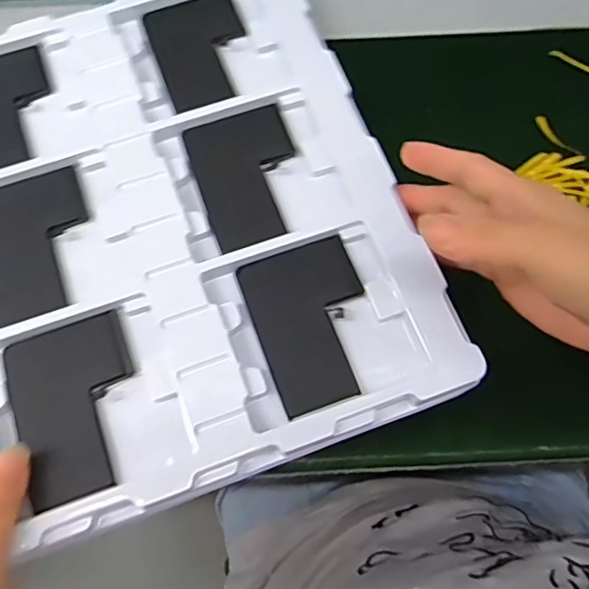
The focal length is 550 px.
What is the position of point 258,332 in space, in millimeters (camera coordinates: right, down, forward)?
(-20, 21, 304)

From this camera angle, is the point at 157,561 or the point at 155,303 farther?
the point at 157,561

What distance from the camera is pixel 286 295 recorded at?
1.030 ft

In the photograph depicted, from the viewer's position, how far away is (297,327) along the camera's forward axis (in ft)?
1.00

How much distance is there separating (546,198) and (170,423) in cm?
21.4

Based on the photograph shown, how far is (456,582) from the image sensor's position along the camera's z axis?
0.28 meters

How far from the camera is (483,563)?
305 mm

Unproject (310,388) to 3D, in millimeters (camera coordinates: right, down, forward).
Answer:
(8, 50, 294)

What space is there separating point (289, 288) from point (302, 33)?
17.8cm

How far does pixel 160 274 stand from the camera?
30.7 cm

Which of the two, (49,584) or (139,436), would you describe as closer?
(139,436)

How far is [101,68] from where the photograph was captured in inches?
14.15

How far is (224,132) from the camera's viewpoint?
0.35 metres

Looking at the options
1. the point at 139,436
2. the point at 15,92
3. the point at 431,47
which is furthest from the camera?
the point at 431,47

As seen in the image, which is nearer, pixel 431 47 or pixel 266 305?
pixel 266 305

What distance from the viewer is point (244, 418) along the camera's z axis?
11.05 inches

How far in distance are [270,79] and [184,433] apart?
0.23m

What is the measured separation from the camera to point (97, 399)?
28.8cm

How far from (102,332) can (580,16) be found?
0.41 metres

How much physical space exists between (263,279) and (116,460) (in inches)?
4.93

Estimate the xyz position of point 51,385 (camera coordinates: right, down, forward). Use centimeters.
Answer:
(-13.0, 4.9, 29.0)

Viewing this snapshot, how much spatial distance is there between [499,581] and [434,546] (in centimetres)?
8.4

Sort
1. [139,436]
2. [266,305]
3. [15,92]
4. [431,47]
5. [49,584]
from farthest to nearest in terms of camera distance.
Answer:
[49,584] → [431,47] → [15,92] → [266,305] → [139,436]
